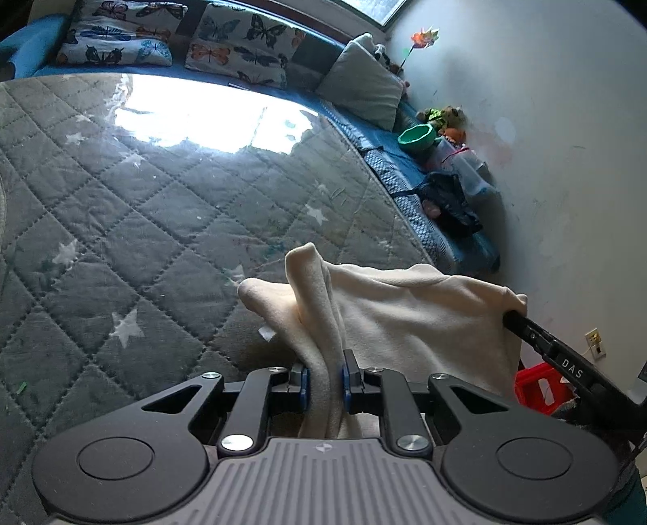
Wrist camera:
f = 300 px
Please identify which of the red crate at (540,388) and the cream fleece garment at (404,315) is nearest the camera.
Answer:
cream fleece garment
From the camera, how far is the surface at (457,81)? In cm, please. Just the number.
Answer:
168.7
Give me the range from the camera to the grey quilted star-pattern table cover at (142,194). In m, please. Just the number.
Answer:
0.205
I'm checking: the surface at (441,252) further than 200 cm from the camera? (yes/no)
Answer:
No.
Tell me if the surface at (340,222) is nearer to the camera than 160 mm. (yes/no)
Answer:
No.
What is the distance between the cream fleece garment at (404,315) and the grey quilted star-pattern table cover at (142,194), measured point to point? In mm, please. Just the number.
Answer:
227
